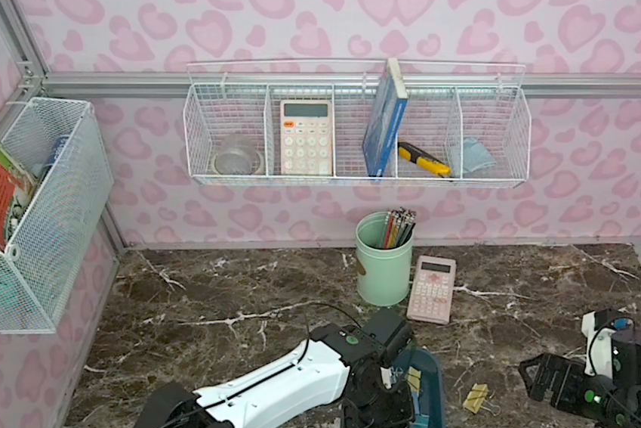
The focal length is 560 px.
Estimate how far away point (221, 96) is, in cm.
95.2
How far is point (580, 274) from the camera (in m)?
1.183
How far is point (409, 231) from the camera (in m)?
1.040
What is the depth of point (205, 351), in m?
1.064
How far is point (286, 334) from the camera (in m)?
1.086
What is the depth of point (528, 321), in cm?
110.3
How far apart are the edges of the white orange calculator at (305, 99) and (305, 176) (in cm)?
12.8
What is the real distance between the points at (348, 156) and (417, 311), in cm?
32.4
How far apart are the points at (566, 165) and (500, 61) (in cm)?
27.3
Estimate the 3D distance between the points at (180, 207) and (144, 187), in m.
0.080
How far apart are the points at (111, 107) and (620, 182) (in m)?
1.002
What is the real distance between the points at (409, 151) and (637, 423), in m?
0.586
